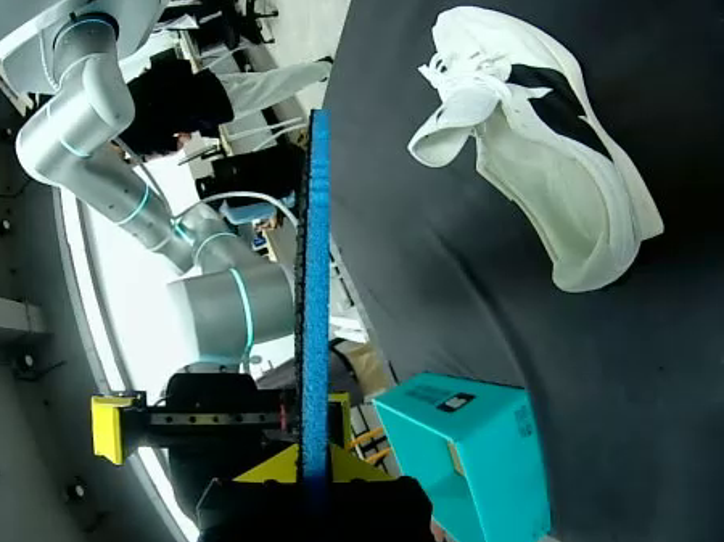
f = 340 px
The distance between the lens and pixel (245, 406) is 7.7 inches.
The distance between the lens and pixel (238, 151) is 121.2 inches.
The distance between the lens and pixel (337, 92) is 24.7 inches.
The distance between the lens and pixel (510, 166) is 9.6 inches.
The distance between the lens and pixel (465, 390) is 21.6 inches.
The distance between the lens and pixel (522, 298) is 16.0 inches.
